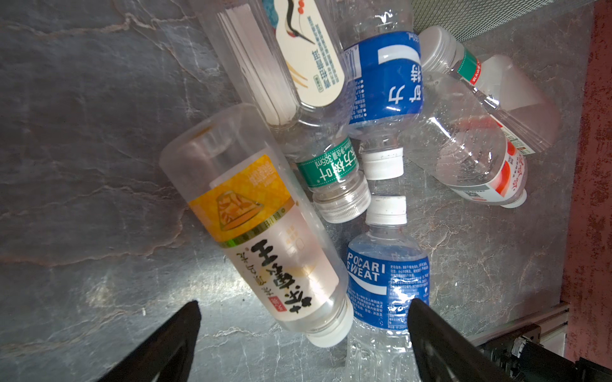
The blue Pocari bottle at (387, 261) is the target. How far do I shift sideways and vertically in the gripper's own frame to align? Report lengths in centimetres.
Shift 6.1 centimetres right and 2.3 centimetres down.
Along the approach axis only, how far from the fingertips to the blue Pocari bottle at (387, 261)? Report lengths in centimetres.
About 5.3 centimetres along the axis.
